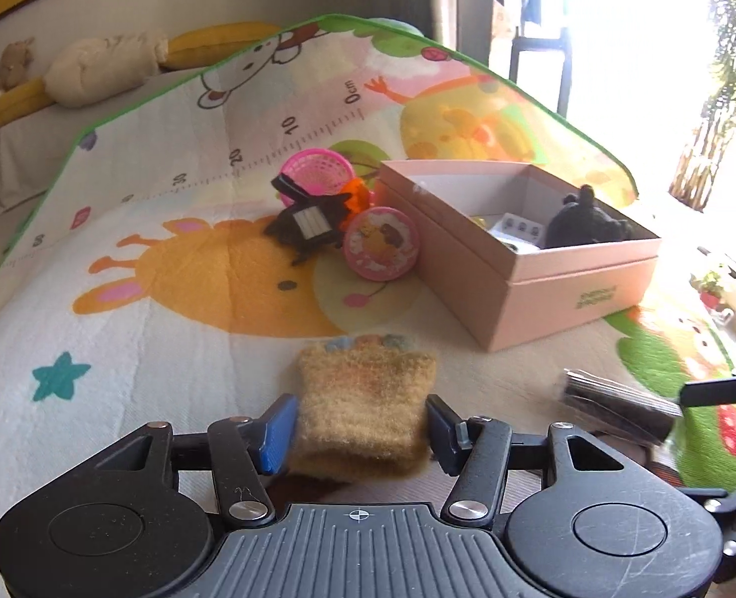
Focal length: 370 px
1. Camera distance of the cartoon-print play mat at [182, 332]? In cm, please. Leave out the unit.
22.3
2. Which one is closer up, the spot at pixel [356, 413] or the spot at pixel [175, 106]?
spot at pixel [356, 413]
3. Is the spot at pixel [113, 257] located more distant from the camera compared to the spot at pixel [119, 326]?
yes
